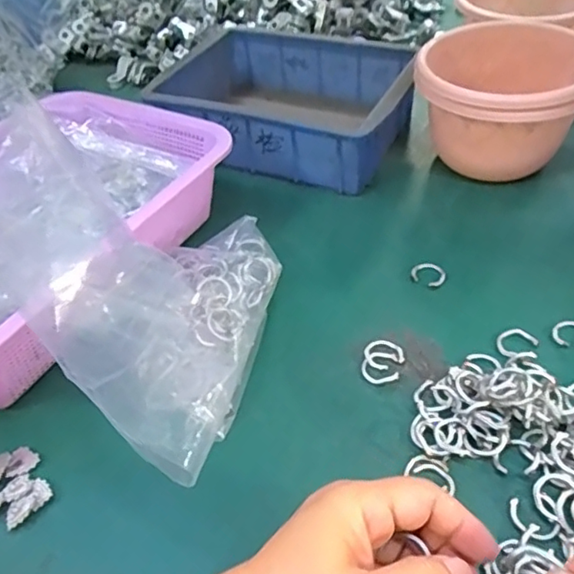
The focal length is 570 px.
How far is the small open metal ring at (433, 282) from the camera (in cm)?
45.4
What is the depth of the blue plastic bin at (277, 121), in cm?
59.5
